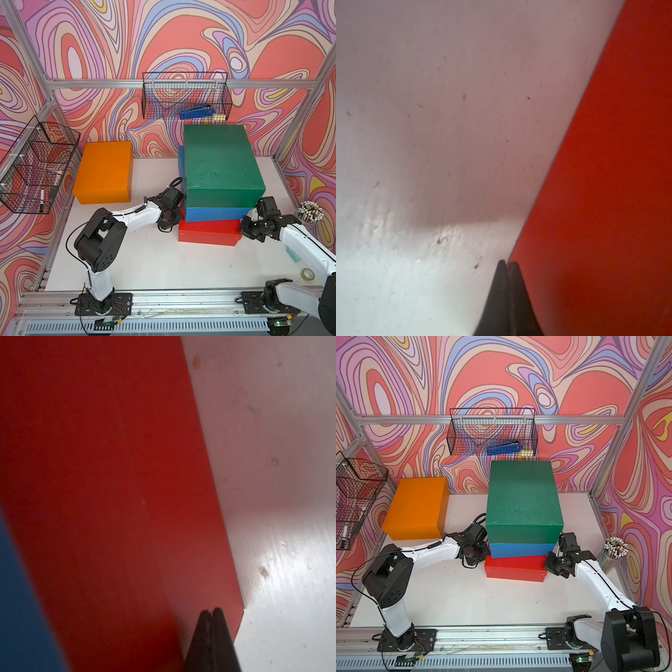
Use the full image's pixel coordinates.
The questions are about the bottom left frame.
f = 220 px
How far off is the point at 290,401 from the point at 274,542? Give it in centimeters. 8.1 cm
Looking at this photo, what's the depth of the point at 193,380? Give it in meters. 0.140 m
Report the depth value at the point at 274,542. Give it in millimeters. 132 mm
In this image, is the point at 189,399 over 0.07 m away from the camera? Yes
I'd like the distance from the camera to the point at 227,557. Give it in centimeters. 14.6 cm
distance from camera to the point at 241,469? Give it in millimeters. 135 mm
